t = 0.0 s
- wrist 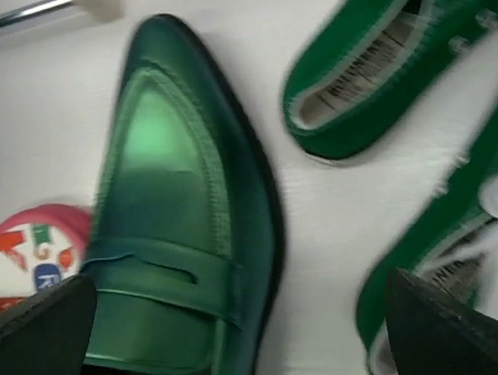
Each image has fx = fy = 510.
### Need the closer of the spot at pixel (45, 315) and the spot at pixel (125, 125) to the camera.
the spot at pixel (45, 315)

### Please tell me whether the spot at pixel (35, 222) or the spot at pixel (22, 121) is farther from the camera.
the spot at pixel (22, 121)

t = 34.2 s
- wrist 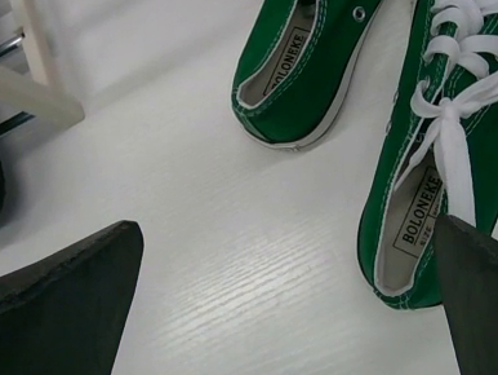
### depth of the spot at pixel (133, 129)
36.5 cm

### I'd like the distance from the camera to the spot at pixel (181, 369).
32.7 cm

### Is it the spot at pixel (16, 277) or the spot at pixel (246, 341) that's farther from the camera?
the spot at pixel (246, 341)

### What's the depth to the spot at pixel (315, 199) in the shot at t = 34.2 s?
31.4 cm

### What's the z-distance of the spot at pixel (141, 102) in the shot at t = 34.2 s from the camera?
36.7 cm

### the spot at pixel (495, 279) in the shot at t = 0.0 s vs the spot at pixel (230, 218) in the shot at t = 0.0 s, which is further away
the spot at pixel (230, 218) in the shot at t = 0.0 s

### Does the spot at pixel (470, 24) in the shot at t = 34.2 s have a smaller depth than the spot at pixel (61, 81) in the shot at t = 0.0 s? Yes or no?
yes

